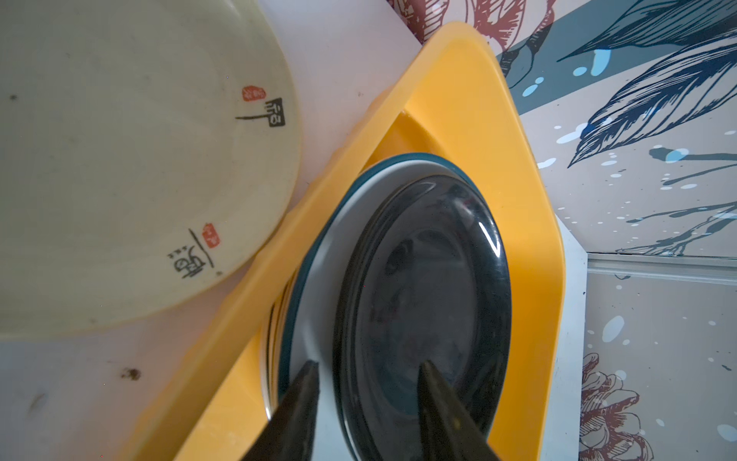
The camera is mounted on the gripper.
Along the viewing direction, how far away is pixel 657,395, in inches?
20.7 inches
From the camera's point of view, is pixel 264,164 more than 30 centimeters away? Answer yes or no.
No
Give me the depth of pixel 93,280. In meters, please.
0.094 meters
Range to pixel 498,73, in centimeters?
16.1 centimeters
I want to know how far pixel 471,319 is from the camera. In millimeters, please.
166 millimeters
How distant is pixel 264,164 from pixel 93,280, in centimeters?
7.7 centimeters
